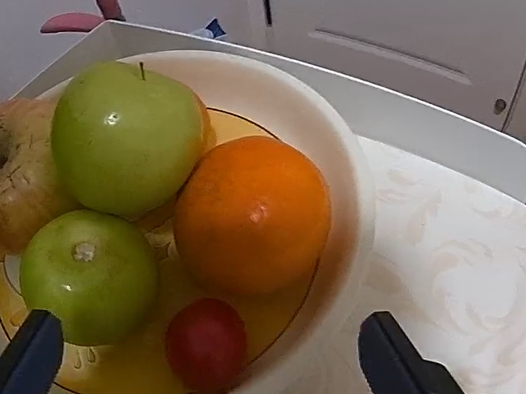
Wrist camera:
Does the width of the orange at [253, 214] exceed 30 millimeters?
yep
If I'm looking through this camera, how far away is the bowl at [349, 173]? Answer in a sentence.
The distance from the camera to the bowl at [349, 173] is 17.0 centimeters.
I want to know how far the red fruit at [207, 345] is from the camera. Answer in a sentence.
From where the picture was taken, the red fruit at [207, 345] is about 13.8 centimeters away.
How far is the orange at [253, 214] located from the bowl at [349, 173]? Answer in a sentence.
A string stretched from the orange at [253, 214] to the bowl at [349, 173] would measure 5.3 centimeters.
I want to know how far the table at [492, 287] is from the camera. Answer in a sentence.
In camera coordinates, the table at [492, 287] has a depth of 15.7 centimeters.
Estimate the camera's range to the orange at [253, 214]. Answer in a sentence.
Measured from the camera, the orange at [253, 214] is 14.2 centimeters away.
